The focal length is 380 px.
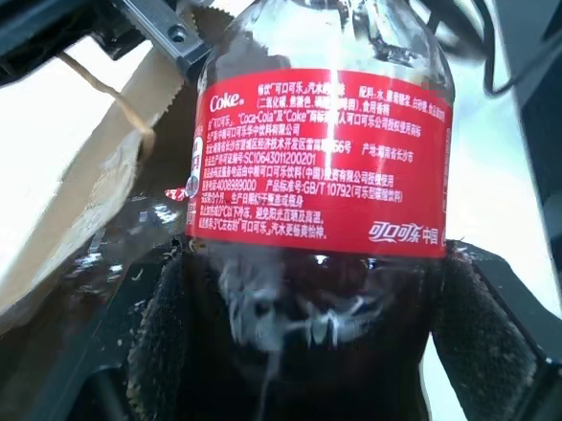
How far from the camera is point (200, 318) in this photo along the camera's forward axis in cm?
7.6

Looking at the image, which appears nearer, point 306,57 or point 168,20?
point 306,57

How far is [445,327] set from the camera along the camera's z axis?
82 millimetres

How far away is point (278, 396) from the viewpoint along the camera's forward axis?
6.9 centimetres

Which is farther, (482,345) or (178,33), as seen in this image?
(178,33)

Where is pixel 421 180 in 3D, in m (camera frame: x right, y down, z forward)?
(0.027, -0.006, 0.073)

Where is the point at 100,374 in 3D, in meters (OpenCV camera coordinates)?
(-0.027, 0.025, 0.055)

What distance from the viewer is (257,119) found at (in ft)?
0.237

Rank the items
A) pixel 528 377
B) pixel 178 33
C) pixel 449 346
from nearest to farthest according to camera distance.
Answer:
pixel 528 377, pixel 449 346, pixel 178 33

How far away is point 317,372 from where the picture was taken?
0.068 metres

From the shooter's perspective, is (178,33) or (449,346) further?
(178,33)

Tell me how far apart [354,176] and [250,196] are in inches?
0.77

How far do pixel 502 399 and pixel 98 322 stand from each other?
6.9cm

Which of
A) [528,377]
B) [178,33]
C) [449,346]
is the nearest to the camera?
[528,377]

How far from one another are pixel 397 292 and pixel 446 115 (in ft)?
0.130

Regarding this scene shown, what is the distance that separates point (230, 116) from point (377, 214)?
0.115 ft

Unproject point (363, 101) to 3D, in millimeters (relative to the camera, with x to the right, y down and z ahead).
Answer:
(15, -20, 69)

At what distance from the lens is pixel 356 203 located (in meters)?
0.067

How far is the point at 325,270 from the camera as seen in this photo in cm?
6.7

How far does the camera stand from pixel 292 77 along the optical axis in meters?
0.071

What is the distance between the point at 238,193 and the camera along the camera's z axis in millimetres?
72

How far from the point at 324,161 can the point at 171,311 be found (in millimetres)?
42

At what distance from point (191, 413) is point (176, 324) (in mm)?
19
